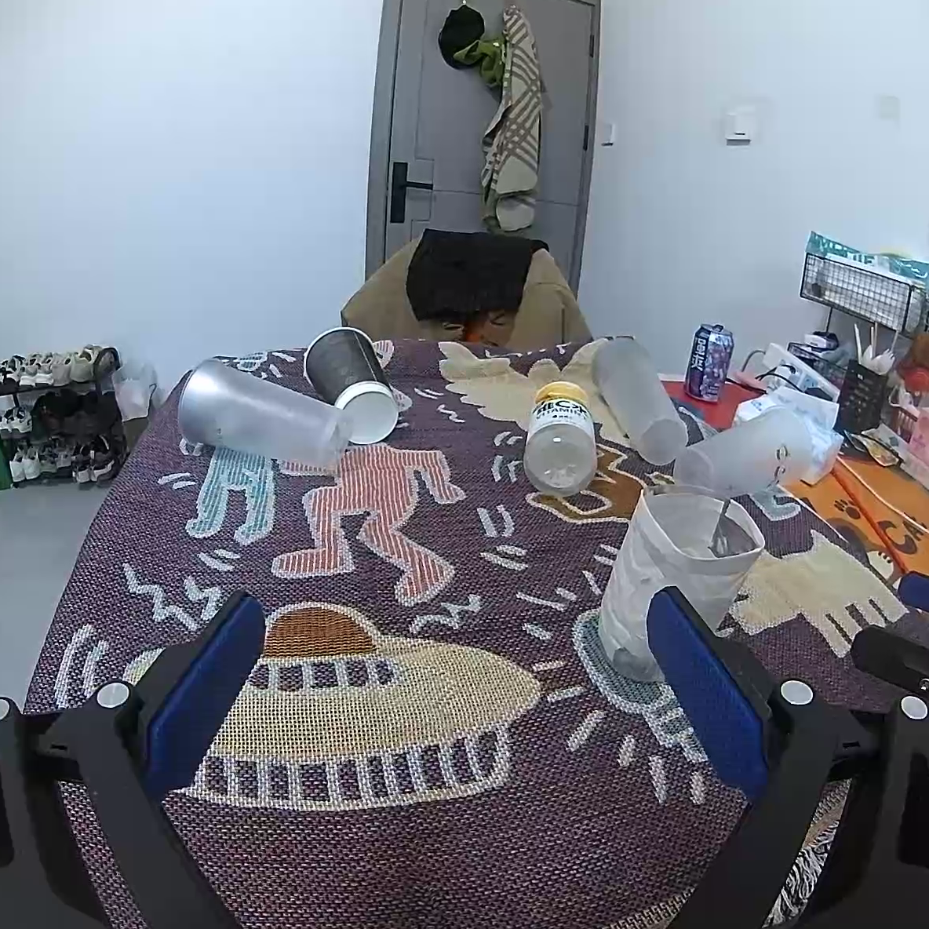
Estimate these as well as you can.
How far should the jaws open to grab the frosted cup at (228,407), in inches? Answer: That'd be about 2.7 inches.
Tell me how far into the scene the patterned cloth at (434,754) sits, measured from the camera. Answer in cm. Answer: Roughly 20.6 centimetres from the viewpoint.
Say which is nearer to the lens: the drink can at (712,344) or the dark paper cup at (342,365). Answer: Going with the dark paper cup.
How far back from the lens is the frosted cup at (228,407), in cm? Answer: It's about 39.9 centimetres away.
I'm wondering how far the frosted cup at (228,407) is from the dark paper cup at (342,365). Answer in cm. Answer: Roughly 12.8 centimetres.
